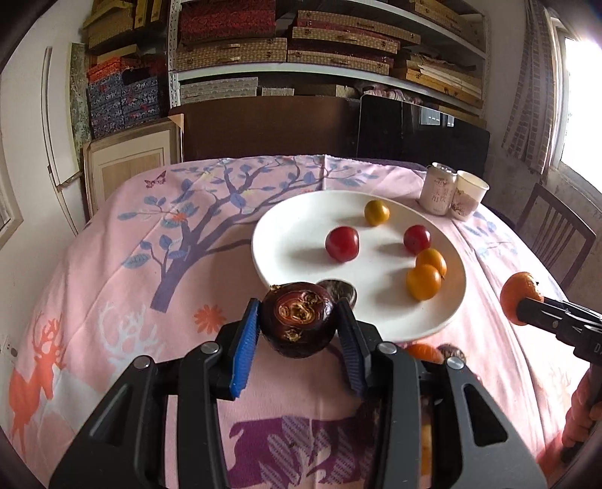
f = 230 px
Input: Would the camera flash's light be stronger by the time it reached the small red tomato at column 341, row 240 than at the dark chestnut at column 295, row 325?
Output: no
Input: If this photo were converted to a disparity image with closer points shown lighter, which would be darker, the small red tomato at column 341, row 240 or the dark chestnut?
Output: the small red tomato
